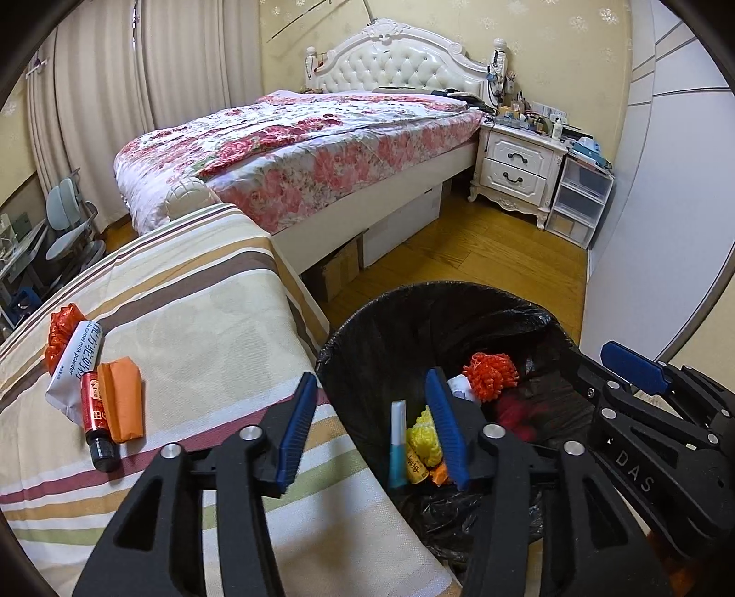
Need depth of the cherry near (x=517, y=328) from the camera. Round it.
no cherry in view
Estimate depth: the surface at (x=587, y=373). No need to be exact.
108 millimeters
farther from camera: the surface at (x=361, y=420) than the white nightstand?
no
I want to know how far the striped bed cover near (x=193, y=331) is from the camera. No need to be exact.
170 millimeters
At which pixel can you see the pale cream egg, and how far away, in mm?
not in frame
Where in the image can you see the black-lined trash bin?
(x=437, y=290)
What's the camera's distance to the floral bed near (x=299, y=147)? No need to be exact.
591 millimeters
